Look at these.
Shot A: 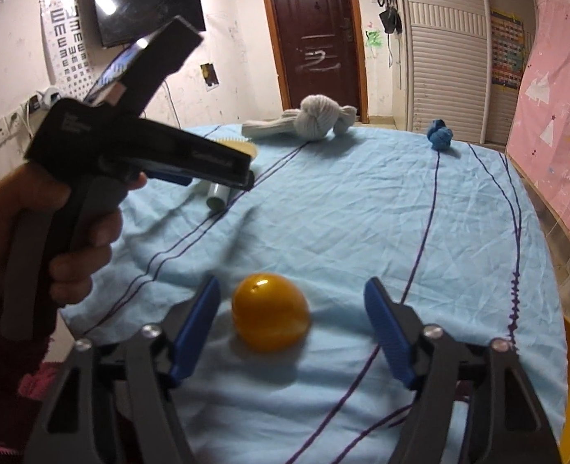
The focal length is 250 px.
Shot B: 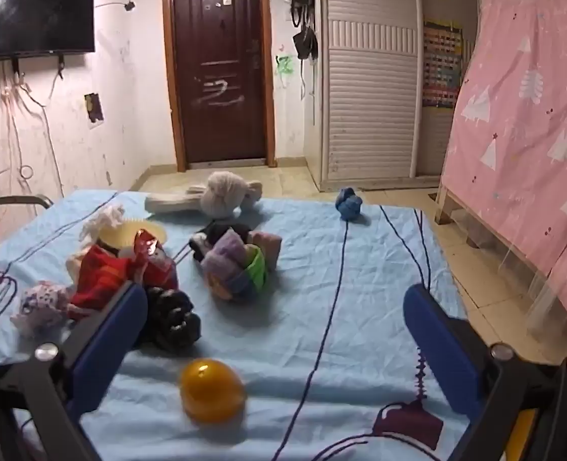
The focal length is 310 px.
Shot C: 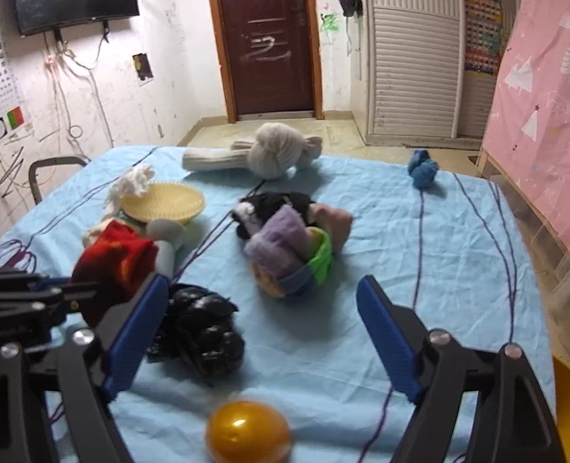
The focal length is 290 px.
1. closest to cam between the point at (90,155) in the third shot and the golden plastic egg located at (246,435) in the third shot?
the golden plastic egg located at (246,435) in the third shot
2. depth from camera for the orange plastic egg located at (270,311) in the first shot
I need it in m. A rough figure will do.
0.11 metres
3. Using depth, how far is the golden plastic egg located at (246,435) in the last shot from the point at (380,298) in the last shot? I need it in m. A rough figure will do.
0.08 metres
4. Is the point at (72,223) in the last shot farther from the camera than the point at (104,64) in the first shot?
no
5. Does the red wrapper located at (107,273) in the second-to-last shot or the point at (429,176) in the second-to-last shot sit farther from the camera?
the point at (429,176) in the second-to-last shot
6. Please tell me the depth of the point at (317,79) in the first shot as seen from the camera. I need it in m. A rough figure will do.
2.24 metres
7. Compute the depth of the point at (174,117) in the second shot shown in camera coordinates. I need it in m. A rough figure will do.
2.43 metres
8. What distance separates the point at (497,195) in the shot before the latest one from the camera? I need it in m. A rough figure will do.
1.25 metres
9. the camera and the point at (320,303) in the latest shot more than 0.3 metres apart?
no
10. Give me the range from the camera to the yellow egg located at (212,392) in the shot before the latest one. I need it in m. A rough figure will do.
0.16 metres
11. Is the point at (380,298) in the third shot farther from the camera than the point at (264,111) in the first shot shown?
no
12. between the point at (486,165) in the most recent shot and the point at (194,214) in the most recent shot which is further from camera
the point at (486,165) in the most recent shot
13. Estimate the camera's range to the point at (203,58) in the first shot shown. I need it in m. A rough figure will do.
1.49 metres
